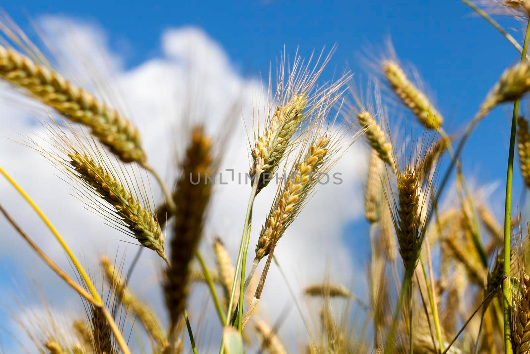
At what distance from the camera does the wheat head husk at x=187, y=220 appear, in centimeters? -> 23.5 centimeters or so.
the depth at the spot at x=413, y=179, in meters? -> Its depth is about 0.335 meters.
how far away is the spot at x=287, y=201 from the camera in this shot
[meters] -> Somewhere near 0.315 meters.
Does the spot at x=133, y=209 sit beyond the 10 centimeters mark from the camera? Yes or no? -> Yes.
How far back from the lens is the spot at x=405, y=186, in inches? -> The depth is 13.1 inches.
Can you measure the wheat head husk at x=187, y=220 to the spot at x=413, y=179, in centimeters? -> About 15.8 centimeters apart.
